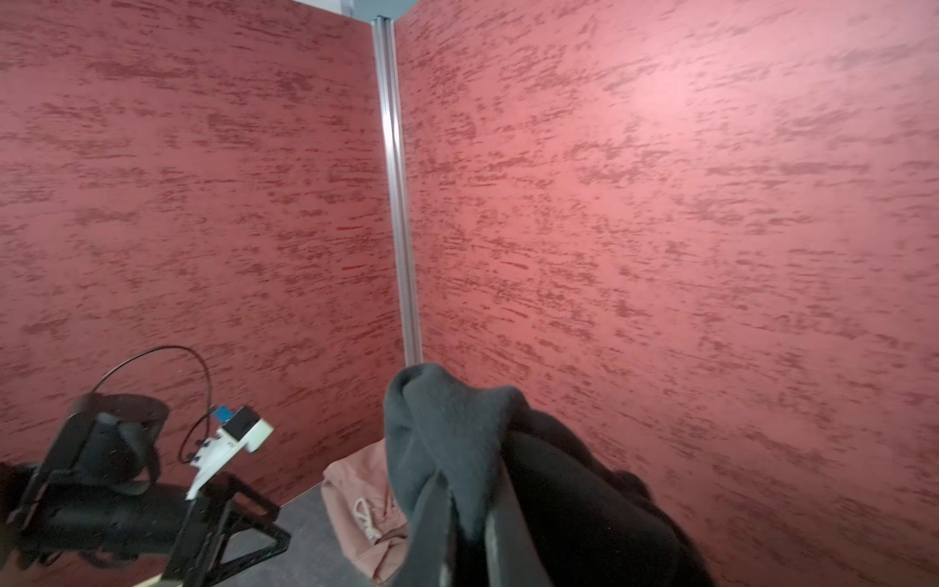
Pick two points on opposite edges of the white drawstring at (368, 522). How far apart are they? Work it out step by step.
Actual size ≈ 8.9 cm
Endpoints: (356, 500), (378, 540)
Size in the image = √((378 - 356)² + (540 - 500)²) = 46 px
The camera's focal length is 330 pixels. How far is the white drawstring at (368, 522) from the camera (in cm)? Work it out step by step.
Depth = focal length × actual size / size in the image = 330 × 8.9 / 46 = 63.8 cm
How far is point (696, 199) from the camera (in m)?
0.382
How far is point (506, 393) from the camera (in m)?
0.094
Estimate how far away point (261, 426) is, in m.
0.394
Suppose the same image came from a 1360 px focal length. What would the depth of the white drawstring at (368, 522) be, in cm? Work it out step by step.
Depth = focal length × actual size / size in the image = 1360 × 8.9 / 46 = 263.1 cm
